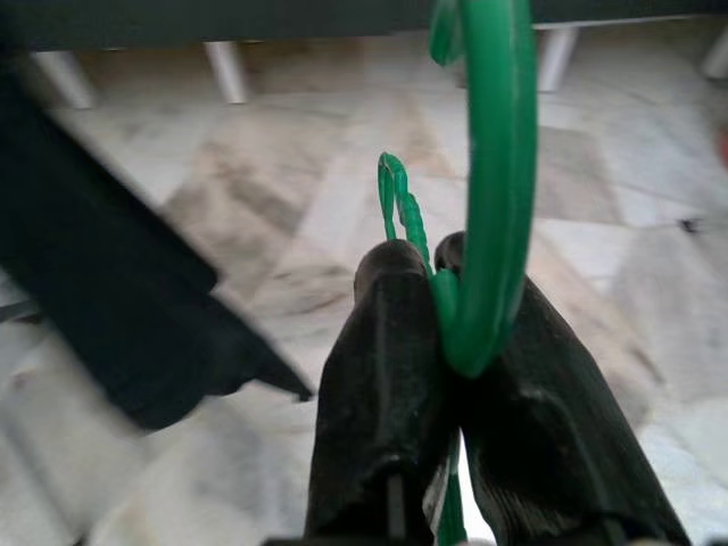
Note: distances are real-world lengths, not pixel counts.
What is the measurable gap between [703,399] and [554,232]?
0.386 m

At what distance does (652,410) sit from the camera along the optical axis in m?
0.757

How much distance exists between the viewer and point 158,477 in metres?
0.733

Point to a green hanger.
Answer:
[495,171]

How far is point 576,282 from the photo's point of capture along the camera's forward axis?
87.5cm

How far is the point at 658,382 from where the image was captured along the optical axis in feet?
2.560

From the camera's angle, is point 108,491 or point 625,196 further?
point 625,196

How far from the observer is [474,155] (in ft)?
0.201

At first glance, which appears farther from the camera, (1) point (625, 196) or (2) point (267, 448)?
(1) point (625, 196)

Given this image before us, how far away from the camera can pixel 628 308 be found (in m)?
0.848

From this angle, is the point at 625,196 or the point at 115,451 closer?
the point at 115,451

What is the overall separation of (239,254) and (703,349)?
881 millimetres

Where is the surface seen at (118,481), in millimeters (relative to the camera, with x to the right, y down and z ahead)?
(-404, 356, 732)

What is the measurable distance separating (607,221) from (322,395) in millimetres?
1032

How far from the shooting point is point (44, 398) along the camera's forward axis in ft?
2.603

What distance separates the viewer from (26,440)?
0.762 m

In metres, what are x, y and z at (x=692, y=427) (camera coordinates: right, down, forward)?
(0.531, 0.270, 0.744)

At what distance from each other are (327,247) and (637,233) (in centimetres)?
63.7
